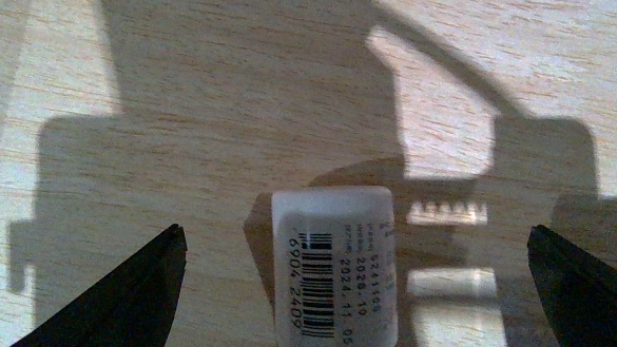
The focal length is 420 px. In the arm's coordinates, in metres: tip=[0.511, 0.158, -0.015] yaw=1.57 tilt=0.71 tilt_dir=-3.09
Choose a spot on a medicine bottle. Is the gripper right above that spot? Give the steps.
Medicine bottle: at (332, 285)
Where the gripper would land: (352, 241)
Gap right in the picture ≈ -0.004 m
Gap up in the picture ≈ -0.009 m
Picture right, in the arm's axes = (cos(yaw), sin(yaw)) = (cos(1.57), sin(1.57)) = (0.001, 1.000)
Picture up, in the arm's axes = (-sin(yaw), cos(yaw)) = (-1.000, 0.001)
Move = gap right · picture right + gap up · picture up = -0.004 · (0.001, 1.000) + (-0.009) · (-1.000, 0.001) = (0.009, -0.004) m
New position = tip + move = (0.511, 0.158) + (0.009, -0.004) = (0.520, 0.154) m
Length of the move = √(0.009² + (-0.004)²) = 0.010 m
Lined up (within 0.02 m)? 0.010 < 0.02, so yes
